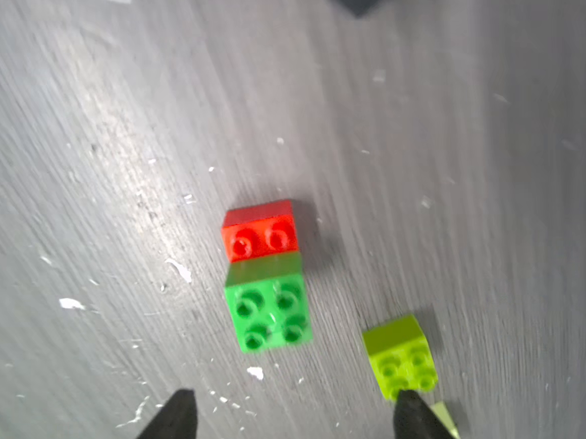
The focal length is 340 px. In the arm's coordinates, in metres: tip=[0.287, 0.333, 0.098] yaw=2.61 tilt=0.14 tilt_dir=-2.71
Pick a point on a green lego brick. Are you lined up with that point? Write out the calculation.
Green lego brick: pixel (270, 311)
Spot straight below the gripper: (298, 303)
Error right in the image ~ -0.011 m
Error up in the image ~ -0.004 m
Image right, in the arm's axes = (cos(yaw), sin(yaw)) = (cos(2.61), sin(2.61)) = (-0.862, 0.507)
Image up, in the arm's axes = (-sin(yaw), cos(yaw)) = (-0.507, -0.862)
Move = error right * image right + error up * image up = -0.011 * (-0.862, 0.507) + (-0.004) * (-0.507, -0.862) = (0.012, -0.002) m
Goal = tip + move = (0.287, 0.333) + (0.012, -0.002) = (0.299, 0.331) m
Length of the move = sqrt(0.012**2 + (-0.002)**2) = 0.012 m
Lined up (within 0.02 m)? 0.012 < 0.02, so yes
